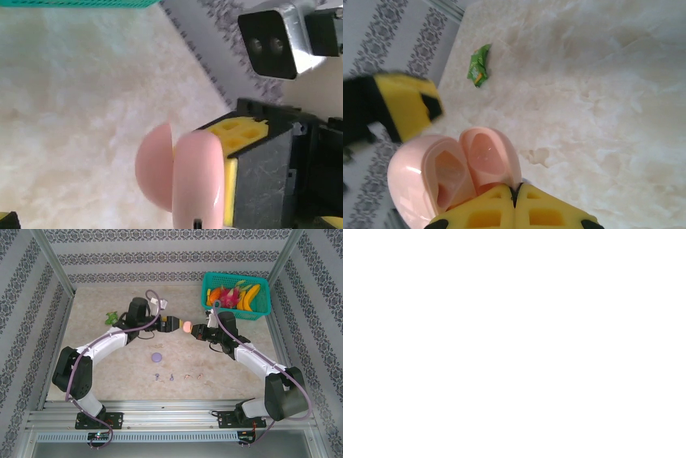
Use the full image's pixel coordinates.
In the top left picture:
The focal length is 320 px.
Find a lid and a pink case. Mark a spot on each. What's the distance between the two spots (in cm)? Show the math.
Lid: at (152, 164), depth ≈ 14.2 cm
Pink case: at (189, 189), depth ≈ 12.3 cm
Gap across the image ≈ 1.6 cm
Depth gap = 14.2 - 12.3 = 1.9 cm
Straight-line distance = √(gap across the image² + depth gap²) = √(1.6² + 1.9²) = 2.5 cm
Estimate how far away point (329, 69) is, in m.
0.175
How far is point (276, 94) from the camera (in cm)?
65.5
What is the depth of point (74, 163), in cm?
33.2
